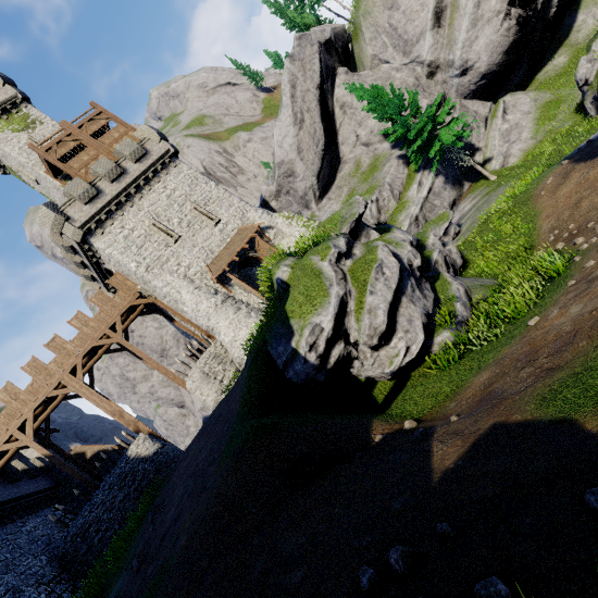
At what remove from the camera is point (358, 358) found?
426 inches

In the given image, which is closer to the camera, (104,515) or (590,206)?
(590,206)

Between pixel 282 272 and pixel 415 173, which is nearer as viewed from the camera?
pixel 282 272

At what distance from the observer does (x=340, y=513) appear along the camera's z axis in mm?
5662

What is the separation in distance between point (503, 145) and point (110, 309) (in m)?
34.7

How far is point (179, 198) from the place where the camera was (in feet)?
87.2

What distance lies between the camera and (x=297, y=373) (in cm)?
1077

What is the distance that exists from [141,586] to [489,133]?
1467 inches

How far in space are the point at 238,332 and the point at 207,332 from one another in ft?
14.2

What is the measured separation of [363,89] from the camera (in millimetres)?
27283

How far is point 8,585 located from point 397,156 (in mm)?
36029

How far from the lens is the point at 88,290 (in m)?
59.3

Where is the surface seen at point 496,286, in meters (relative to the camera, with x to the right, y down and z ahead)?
(7.52, -0.49, 13.72)

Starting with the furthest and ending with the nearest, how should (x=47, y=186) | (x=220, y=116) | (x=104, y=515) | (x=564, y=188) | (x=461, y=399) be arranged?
(x=220, y=116), (x=47, y=186), (x=104, y=515), (x=564, y=188), (x=461, y=399)

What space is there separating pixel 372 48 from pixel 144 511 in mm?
41279

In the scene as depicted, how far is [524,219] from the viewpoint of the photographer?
692 inches

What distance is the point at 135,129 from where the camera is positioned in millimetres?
28045

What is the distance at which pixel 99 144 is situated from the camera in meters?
26.7

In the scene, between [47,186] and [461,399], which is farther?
[47,186]

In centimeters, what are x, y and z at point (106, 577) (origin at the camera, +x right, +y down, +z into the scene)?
(-809, 1165, 1435)

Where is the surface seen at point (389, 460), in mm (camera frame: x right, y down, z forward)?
(1677, 3011, 6640)

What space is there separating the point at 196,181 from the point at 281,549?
26966 millimetres

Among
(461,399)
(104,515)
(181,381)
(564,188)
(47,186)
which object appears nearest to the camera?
(461,399)
